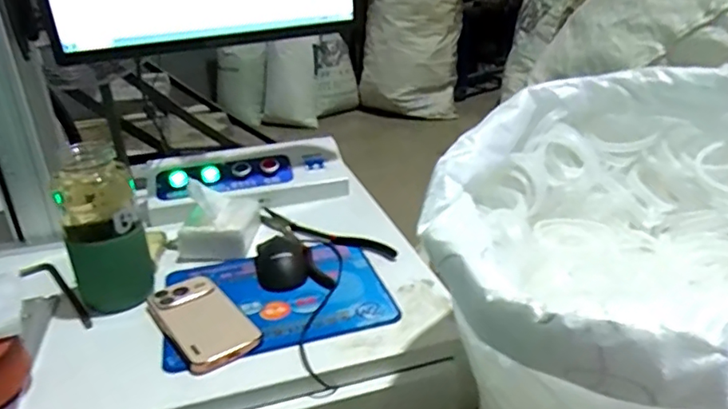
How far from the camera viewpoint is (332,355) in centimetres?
57.4

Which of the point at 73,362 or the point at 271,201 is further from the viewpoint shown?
the point at 271,201

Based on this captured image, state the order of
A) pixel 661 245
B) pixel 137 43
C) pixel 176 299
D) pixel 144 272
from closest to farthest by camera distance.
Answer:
pixel 661 245, pixel 176 299, pixel 144 272, pixel 137 43

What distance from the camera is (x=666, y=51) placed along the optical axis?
698 millimetres

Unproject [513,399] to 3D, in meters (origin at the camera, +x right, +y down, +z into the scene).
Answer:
(0.107, 0.139, 0.404)

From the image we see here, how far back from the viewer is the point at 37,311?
0.65 metres

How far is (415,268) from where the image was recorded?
703 mm

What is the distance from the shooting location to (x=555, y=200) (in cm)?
54.4

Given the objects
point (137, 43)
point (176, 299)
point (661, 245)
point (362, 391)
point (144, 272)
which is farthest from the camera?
point (137, 43)

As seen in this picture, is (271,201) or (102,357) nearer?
(102,357)

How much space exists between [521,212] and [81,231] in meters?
0.50

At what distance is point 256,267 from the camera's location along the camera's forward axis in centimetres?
71.5

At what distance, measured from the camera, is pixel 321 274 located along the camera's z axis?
0.70m

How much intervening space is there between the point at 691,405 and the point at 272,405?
378mm

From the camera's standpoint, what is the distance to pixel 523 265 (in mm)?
404

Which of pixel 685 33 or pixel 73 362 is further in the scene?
pixel 685 33

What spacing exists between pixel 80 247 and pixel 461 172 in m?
0.44

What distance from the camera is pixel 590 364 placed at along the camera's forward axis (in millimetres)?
282

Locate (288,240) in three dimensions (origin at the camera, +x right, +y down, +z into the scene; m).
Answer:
(-0.099, 0.048, 0.744)

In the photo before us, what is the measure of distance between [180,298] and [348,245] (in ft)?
0.76

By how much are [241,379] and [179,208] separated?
37.1 cm

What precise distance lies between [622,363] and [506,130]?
10.41 inches

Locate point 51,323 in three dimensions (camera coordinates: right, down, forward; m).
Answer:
(-0.357, 0.136, 0.647)
